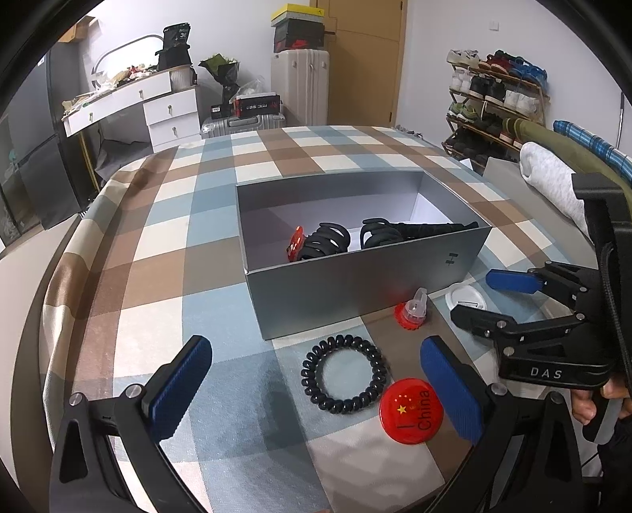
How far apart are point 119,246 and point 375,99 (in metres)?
2.378

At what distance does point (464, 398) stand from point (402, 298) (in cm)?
11.5

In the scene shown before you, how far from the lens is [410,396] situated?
120 millimetres

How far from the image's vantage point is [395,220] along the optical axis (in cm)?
25.3

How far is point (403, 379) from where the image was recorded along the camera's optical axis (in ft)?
0.423

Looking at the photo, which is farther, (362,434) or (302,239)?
(302,239)

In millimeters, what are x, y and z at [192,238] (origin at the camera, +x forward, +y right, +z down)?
(230, -127, -19)

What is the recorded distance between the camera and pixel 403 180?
0.222 m

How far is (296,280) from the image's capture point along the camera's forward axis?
124mm

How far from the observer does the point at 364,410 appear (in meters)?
0.120

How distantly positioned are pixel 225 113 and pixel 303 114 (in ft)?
1.634

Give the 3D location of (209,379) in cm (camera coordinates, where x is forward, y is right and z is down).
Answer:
(13.0, -6.7, 7.7)

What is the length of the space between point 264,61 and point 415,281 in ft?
6.548

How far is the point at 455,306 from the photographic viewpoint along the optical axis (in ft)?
0.528

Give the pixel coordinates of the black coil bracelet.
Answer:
(342,373)

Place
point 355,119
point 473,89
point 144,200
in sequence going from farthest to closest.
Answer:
point 355,119
point 473,89
point 144,200

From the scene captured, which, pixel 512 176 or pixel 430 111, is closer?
pixel 512 176

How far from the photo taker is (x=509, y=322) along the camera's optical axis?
11.6 cm
